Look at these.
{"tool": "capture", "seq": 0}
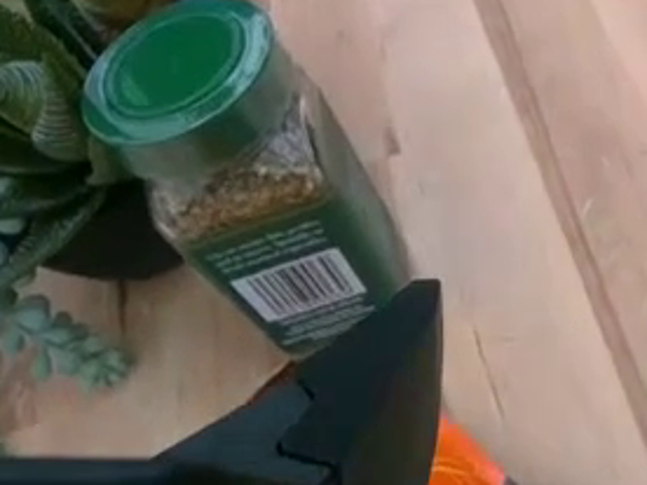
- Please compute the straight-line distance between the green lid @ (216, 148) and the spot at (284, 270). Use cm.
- 4 centimetres
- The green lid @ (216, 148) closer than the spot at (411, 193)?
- yes
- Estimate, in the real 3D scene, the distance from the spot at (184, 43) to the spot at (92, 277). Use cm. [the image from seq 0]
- 12 centimetres
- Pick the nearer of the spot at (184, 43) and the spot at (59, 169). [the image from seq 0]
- the spot at (184, 43)
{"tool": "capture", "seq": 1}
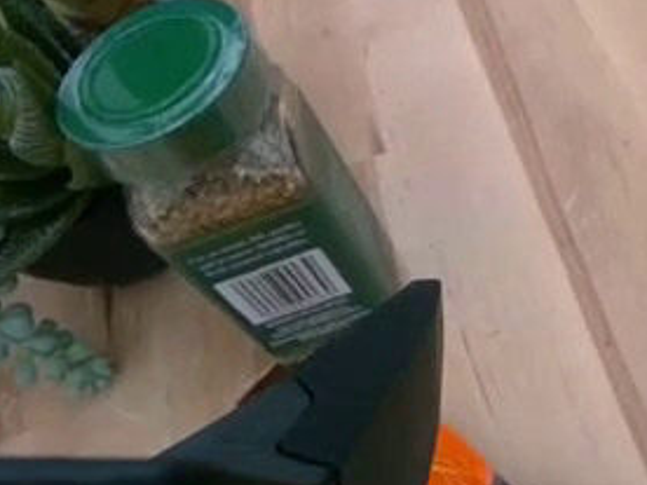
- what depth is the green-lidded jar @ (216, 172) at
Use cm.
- 17 centimetres
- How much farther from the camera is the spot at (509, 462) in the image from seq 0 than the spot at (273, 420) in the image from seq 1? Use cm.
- 14 centimetres
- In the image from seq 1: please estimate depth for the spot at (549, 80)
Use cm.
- 27 centimetres
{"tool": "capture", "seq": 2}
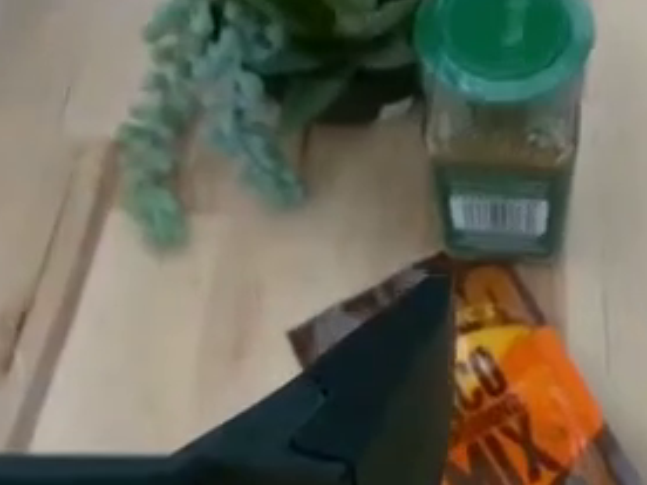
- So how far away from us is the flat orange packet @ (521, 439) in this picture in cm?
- 23 centimetres
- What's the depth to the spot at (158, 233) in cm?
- 29 centimetres
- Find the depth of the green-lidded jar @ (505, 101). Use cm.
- 17 centimetres
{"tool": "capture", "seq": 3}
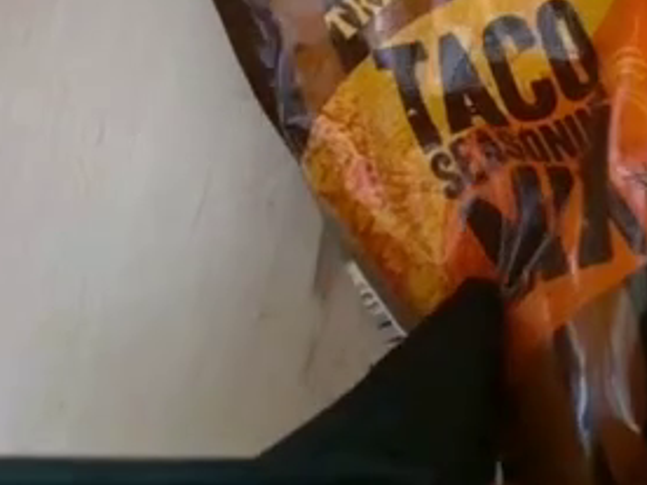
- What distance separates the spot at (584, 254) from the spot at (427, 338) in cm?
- 2 centimetres
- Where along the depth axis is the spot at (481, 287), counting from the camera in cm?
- 9 centimetres
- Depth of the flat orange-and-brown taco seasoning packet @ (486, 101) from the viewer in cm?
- 10 centimetres
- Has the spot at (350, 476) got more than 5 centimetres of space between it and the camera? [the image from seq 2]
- yes
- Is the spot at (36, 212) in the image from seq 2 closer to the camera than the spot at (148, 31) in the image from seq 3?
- no
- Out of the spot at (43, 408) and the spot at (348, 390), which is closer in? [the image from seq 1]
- the spot at (348, 390)
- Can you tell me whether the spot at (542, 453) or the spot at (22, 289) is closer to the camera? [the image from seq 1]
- the spot at (542, 453)
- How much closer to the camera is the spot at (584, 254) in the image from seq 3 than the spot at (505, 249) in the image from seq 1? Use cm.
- 15 centimetres
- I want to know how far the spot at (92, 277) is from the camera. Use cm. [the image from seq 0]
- 28 centimetres
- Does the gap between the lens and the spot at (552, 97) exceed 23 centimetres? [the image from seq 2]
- no
